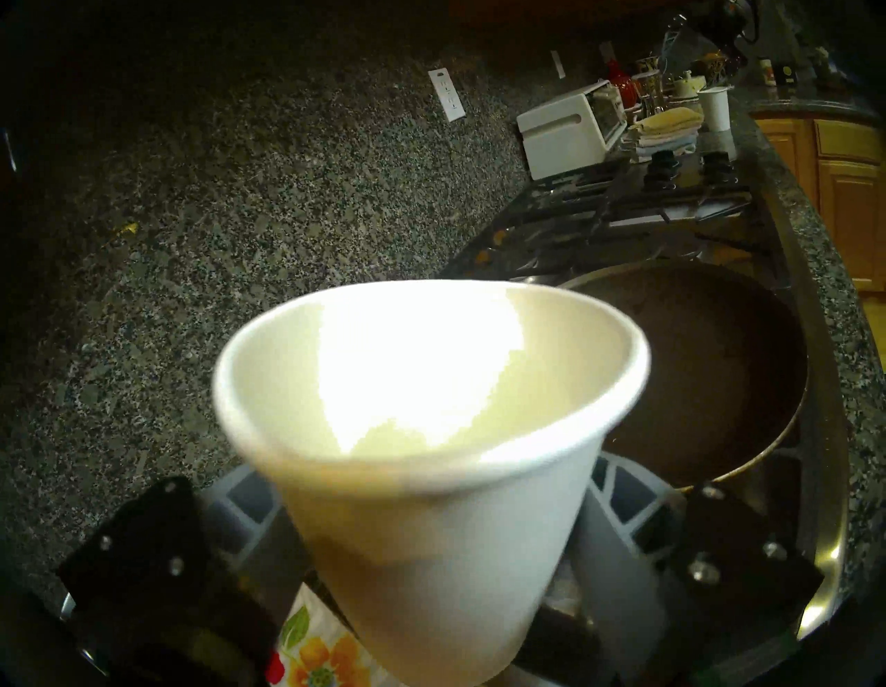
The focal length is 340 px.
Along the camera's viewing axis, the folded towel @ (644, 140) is 64.9 cm out.
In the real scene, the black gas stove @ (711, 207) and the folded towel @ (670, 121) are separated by 38.4 cm, point to point.
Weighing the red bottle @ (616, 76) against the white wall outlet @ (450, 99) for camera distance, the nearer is the white wall outlet.
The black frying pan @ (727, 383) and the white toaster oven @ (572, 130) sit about 85.1 cm from each other.
